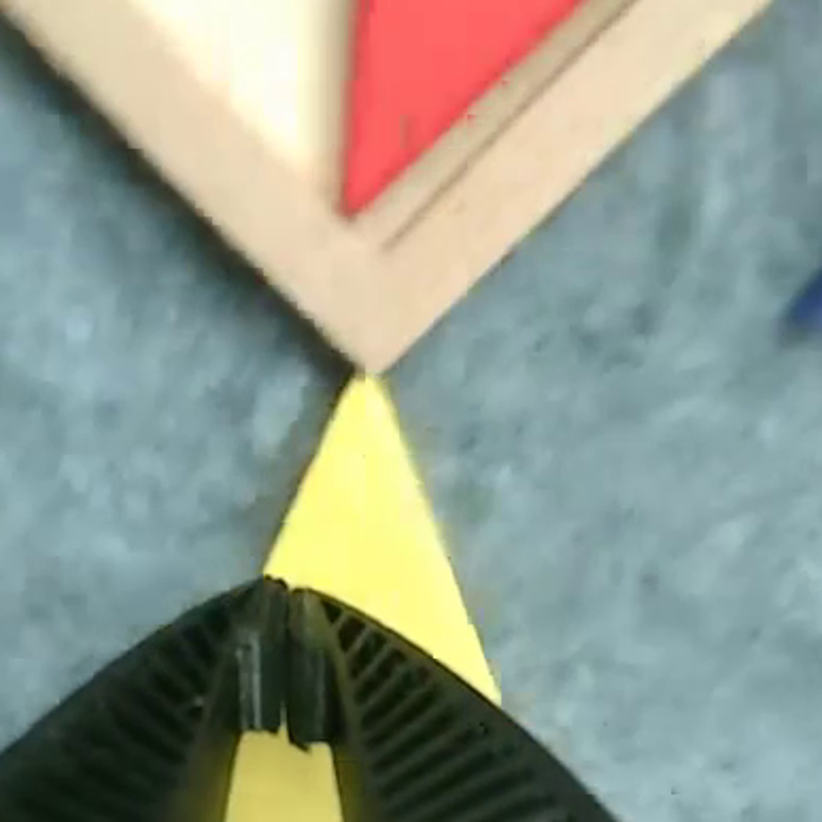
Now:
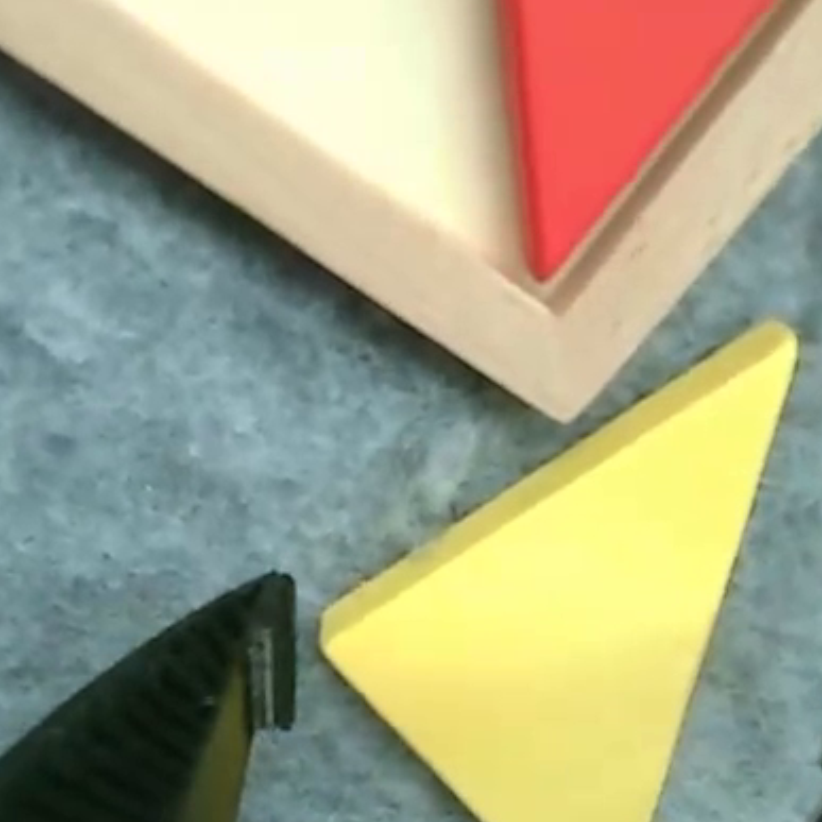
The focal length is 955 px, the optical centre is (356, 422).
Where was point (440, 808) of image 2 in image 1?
hidden
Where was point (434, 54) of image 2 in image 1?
out of view
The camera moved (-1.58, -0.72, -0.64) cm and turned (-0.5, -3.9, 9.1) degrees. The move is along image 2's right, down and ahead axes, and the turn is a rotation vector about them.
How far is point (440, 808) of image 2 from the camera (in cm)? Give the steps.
Match in image 1: hidden, so can't triangulate
Depth by eye ~ 14.4 cm
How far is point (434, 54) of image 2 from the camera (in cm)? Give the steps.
Match in image 1: out of view, so can't triangulate
Depth by eye ~ 10.1 cm
